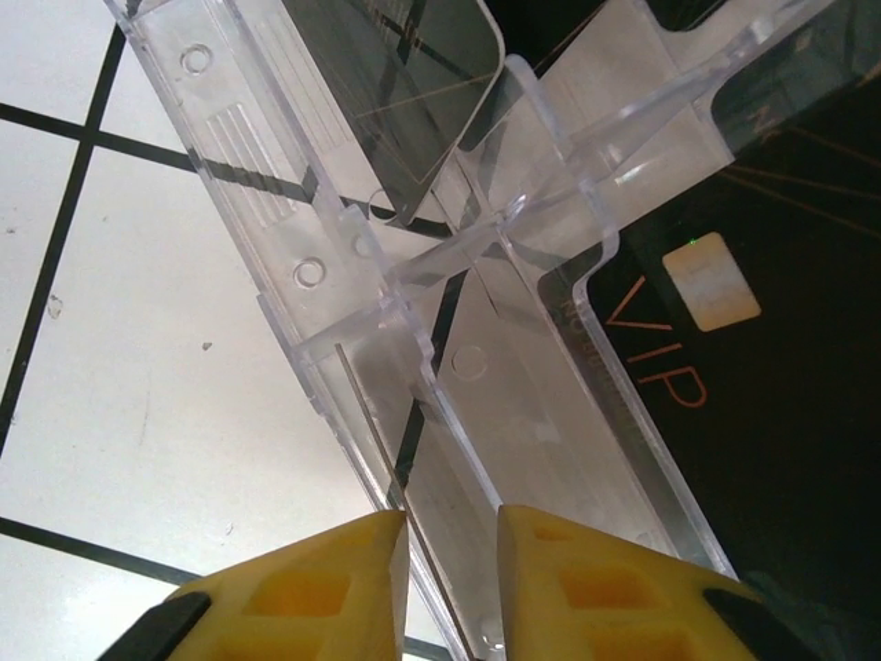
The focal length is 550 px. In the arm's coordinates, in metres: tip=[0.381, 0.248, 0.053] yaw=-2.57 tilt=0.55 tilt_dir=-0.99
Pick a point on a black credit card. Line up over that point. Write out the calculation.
Black credit card: pixel (735, 299)
Going straight down, the gripper lands at: (451, 491)
Error right in the picture ≈ 0.034 m
Error up in the picture ≈ 0.035 m
Picture right, in the arm's axes = (cos(yaw), sin(yaw)) = (cos(-2.57), sin(-2.57)) = (-0.841, -0.541)
Picture up, in the arm's axes = (-sin(yaw), cos(yaw)) = (0.541, -0.841)
Move = error right · picture right + error up · picture up = 0.034 · (-0.841, -0.541) + 0.035 · (0.541, -0.841) = (-0.010, -0.048) m
Target = tip + move = (0.381, 0.248) + (-0.010, -0.048) = (0.371, 0.200) m
Length of the move = √((-0.010)² + (-0.048)²) = 0.049 m
Lined up to begin with (within 0.02 m)? 0.049 ≥ 0.02, so no
